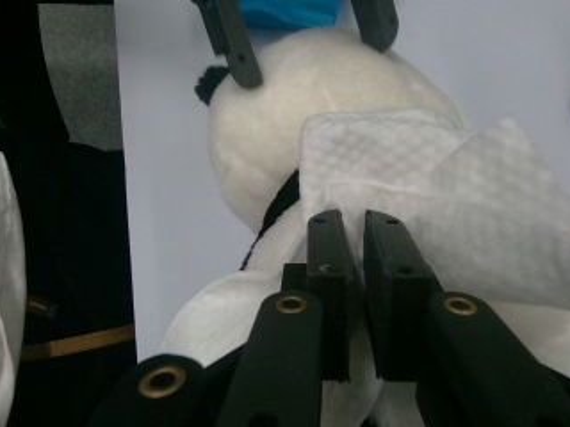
(1) What depth would a depth sensor at the camera report for the surface at (61,36)? In cm, please. A rough figure will do.
Solution: Estimated at 141 centimetres.
(2) How far does the surface at (86,233) lie from the point of view of this shot? In cm, please. A rough figure will do.
Solution: 34 centimetres from the camera.
(3) Could you estimate how far the surface at (499,242) is from the camera? In cm, please. A rough figure will do.
Solution: That's 10 centimetres.
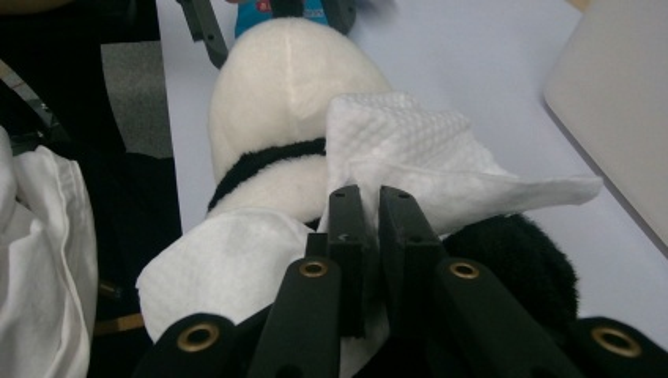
(4) What depth would a depth sensor at the camera report for the surface at (295,92)? In cm, please. A rough figure will do.
Solution: Estimated at 18 centimetres.
(5) How far does the surface at (55,352) lie from the point of view of this shot? In cm, please. A rough figure will do.
Solution: 26 centimetres from the camera.
(6) Could you estimate how far the surface at (446,37) is from the camera? In cm, please. A rough figure will do.
Solution: That's 40 centimetres.
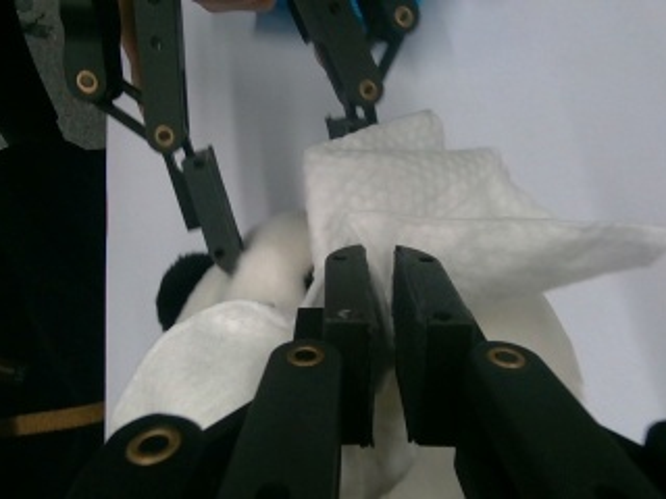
(7) What depth would a depth sensor at the camera report for the surface at (433,414)? In cm, please. A rough figure will do.
Solution: Estimated at 7 centimetres.
(8) How far does the surface at (590,34) lie from the point of view of this shot? In cm, please. A rough figure will do.
Solution: 29 centimetres from the camera.
(9) Could you estimate how far the surface at (238,146) is from the camera? In cm, please. A rough figure will do.
Solution: That's 25 centimetres.
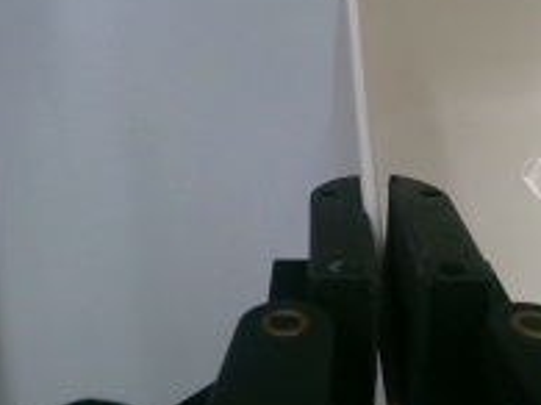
(10) What depth would a depth sensor at the camera report for the surface at (464,384)? In cm, please. A rough figure will do.
Solution: Estimated at 7 centimetres.
(11) How far does the surface at (442,67) lie from the point of view of this shot? In cm, please. A rough figure will do.
Solution: 22 centimetres from the camera.
(12) Could you estimate how far the surface at (509,348) is from the camera? In cm, please. A rough figure will do.
Solution: That's 6 centimetres.
